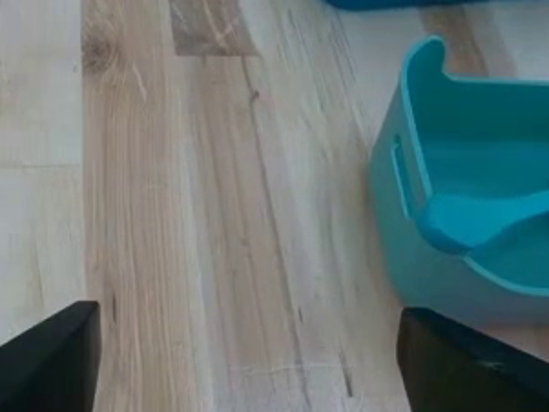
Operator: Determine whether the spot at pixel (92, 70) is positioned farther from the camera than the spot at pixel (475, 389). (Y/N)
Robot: Y
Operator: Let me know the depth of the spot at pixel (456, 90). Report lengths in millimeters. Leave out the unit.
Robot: 254
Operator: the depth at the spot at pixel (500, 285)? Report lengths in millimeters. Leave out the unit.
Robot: 184
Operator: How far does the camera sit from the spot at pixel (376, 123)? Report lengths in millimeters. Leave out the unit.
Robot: 284
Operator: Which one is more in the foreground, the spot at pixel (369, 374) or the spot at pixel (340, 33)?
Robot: spot at pixel (369, 374)
